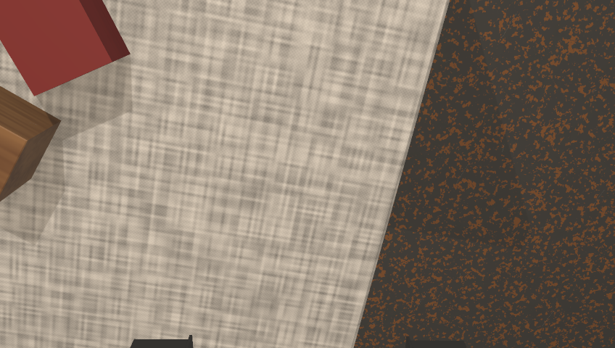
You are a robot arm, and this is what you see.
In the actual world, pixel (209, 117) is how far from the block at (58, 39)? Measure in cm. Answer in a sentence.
The vector from pixel (209, 117) to the block at (58, 39) has a length of 7.1cm.
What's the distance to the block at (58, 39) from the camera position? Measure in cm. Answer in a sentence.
Relative to the camera, the block at (58, 39) sits at a depth of 20.8cm.
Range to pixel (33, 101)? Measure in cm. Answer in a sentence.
From where the picture was taken, pixel (33, 101) is about 24.2cm away.
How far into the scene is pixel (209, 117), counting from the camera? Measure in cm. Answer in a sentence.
The range from the camera to pixel (209, 117) is 24.7cm.
